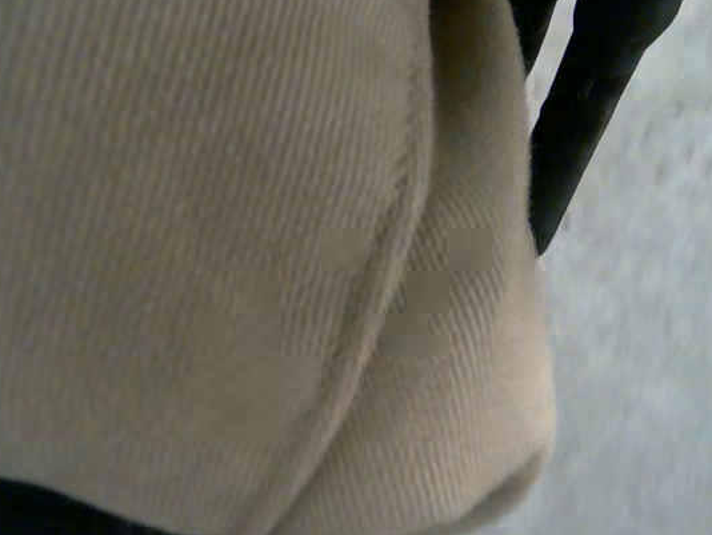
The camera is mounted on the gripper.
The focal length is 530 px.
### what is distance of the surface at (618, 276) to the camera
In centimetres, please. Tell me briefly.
Depth: 49.7 cm.

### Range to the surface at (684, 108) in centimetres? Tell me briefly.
Depth: 51.2 cm.

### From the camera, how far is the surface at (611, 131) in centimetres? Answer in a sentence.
It's roughly 50.3 cm from the lens.

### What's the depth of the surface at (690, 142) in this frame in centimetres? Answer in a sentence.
It's roughly 51.1 cm from the lens.

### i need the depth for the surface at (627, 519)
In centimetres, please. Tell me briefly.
Estimated at 48.6 cm.

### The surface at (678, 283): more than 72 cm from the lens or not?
no

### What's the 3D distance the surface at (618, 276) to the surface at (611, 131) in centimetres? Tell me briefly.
Close to 14.2 cm.

